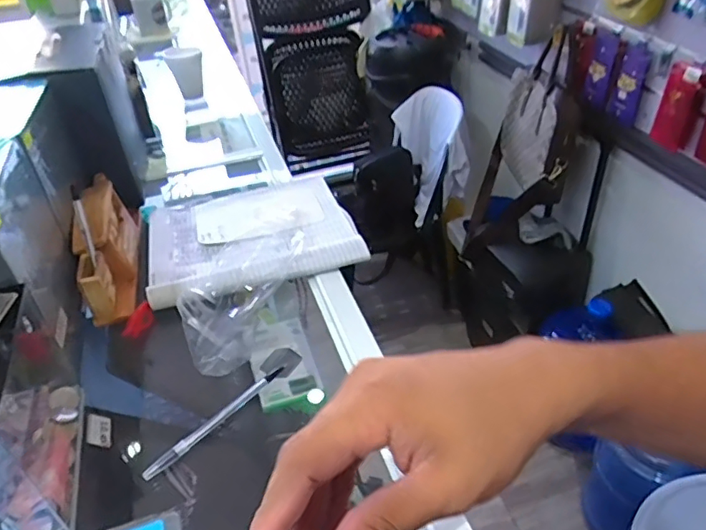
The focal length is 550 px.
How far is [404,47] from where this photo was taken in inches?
68.98

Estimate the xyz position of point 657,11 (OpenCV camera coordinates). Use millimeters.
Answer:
(597, -497, 1075)

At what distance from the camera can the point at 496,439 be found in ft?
0.767

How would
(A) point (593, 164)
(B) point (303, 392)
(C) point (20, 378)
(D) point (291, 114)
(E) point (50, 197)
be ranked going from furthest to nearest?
(D) point (291, 114) → (A) point (593, 164) → (B) point (303, 392) → (E) point (50, 197) → (C) point (20, 378)

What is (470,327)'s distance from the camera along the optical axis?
1942 millimetres

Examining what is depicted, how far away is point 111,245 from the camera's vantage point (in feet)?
2.010

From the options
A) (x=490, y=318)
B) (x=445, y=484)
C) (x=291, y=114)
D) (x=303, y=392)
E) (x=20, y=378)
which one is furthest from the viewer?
(x=291, y=114)

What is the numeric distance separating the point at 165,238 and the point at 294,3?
1.526 m

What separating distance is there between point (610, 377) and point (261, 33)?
6.408 ft

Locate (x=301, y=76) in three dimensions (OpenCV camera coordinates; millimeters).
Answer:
(-194, -716, 2084)

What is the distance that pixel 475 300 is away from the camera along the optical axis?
5.920ft

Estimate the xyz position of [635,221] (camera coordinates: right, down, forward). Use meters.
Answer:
(0.694, -0.106, 1.349)

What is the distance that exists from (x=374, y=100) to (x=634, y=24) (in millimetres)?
900

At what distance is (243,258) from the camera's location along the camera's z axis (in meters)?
0.642

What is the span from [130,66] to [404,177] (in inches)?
41.14

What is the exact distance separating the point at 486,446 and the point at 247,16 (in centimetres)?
201.2

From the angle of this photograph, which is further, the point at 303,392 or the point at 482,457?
the point at 303,392

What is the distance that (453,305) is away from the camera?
210.9 centimetres

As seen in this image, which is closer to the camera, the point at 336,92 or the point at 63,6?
the point at 63,6

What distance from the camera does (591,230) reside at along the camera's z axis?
5.071 ft

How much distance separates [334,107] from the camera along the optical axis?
221.0 centimetres

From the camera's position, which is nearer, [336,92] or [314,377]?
[314,377]

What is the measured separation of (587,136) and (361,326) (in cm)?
108.4
